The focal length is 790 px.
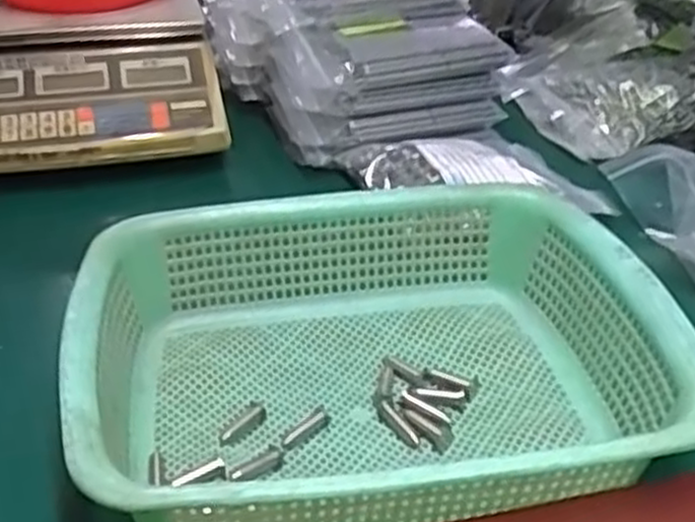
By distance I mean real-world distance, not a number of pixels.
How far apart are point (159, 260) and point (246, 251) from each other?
5.4 centimetres

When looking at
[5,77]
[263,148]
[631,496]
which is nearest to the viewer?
[631,496]

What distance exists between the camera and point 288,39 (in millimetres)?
722

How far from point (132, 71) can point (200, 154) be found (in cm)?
10.1

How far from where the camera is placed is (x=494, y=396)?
47.2cm

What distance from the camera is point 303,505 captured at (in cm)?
34.4

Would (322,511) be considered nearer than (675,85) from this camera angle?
Yes

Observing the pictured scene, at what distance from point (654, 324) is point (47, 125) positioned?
0.481 meters

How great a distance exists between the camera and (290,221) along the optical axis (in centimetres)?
49.1

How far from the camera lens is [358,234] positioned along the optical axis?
1.662 feet

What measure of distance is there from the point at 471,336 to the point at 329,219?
11.4 centimetres

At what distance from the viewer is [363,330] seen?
0.510 meters

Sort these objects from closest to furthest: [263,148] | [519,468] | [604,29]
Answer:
[519,468]
[263,148]
[604,29]

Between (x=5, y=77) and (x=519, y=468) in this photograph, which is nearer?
(x=519, y=468)

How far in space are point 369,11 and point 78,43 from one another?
0.264 metres

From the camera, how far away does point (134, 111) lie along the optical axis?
26.09 inches

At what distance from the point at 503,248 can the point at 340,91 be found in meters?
0.216

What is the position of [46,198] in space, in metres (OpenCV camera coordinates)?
(-0.253, -0.052, 0.643)

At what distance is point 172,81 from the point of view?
0.687m

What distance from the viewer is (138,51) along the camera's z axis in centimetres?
68.6

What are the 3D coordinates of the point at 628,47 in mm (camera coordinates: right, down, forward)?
(277, -213, 812)

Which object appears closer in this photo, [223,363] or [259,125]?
[223,363]

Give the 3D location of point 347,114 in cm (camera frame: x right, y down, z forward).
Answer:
(0.0, -12.6, 67.8)
